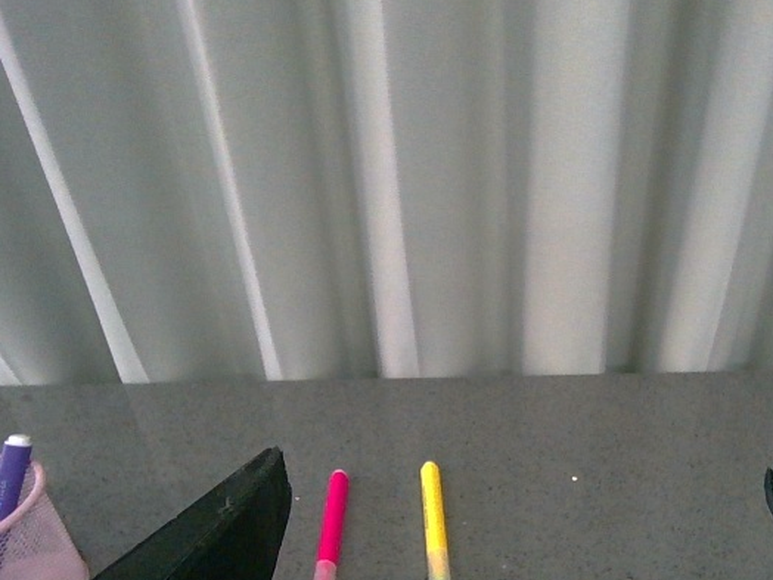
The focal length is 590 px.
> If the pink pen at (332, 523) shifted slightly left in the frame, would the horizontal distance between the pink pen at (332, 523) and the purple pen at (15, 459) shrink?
Yes.
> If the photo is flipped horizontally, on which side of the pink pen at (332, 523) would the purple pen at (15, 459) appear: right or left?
Right.
